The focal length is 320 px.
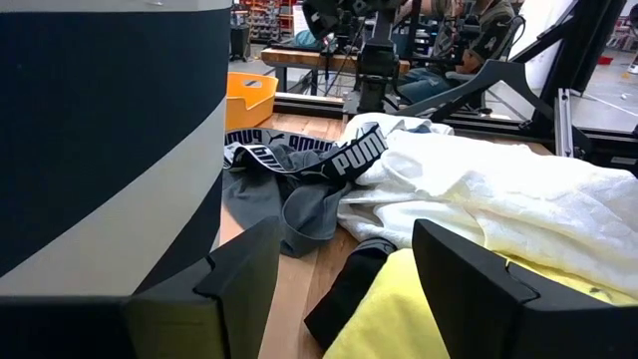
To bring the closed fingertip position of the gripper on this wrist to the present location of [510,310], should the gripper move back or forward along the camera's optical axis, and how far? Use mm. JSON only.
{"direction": "back", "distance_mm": 48}

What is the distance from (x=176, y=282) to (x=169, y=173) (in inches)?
5.11

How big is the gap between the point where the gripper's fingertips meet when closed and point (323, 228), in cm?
24.9

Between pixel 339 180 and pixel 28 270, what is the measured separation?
301 millimetres

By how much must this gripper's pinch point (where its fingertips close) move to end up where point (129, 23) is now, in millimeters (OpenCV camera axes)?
(-77, -74, 2)

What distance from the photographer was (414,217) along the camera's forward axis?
0.309 metres

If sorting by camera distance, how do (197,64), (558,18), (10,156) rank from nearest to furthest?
(10,156), (197,64), (558,18)

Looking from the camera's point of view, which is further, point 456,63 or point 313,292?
point 456,63

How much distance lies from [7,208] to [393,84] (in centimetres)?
70.9

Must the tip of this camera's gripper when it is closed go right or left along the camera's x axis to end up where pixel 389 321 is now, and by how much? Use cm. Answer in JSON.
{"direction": "right", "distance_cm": 3.3}

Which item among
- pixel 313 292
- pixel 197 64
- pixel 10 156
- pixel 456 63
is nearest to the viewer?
pixel 10 156

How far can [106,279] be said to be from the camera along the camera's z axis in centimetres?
14.4

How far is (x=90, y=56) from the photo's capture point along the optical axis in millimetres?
98

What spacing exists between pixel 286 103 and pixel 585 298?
78.0cm

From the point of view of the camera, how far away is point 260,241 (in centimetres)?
8.3

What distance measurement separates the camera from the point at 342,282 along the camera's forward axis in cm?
28.0

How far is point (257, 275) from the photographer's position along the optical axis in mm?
76

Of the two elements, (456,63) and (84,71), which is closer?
(84,71)

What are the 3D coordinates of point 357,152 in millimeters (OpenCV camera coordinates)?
(41, -35, 370)

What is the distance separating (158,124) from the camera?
151 mm

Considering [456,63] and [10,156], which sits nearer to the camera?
[10,156]

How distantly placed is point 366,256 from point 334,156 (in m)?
0.130

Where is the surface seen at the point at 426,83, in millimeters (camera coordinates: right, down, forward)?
(667, -633, 2056)

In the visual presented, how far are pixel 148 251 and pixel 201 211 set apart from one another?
0.078m

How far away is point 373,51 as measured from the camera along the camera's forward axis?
2.195ft

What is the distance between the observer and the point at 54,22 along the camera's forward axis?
84mm

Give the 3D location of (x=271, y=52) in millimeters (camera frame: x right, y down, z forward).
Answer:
(-284, -735, 1820)
